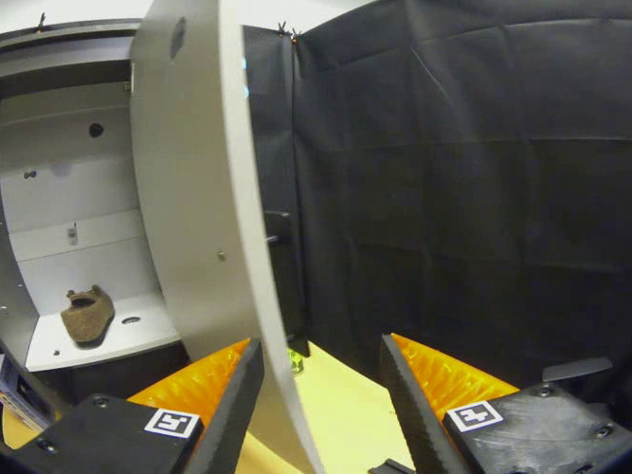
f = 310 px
### Say which is nearer to the lens: the single brown shoe near [88, 315] or the black cloth wall near [512, 171].
The single brown shoe

### Say which is nearer to the lens: the spot at [81, 189] or the spot at [430, 319].
The spot at [81, 189]

### Say which is nearer to the lens: the spot at [379, 174] or the spot at [425, 352].
The spot at [425, 352]

### Say which is nearer to the lens: the spot at [438, 330] or the spot at [511, 173].
The spot at [511, 173]

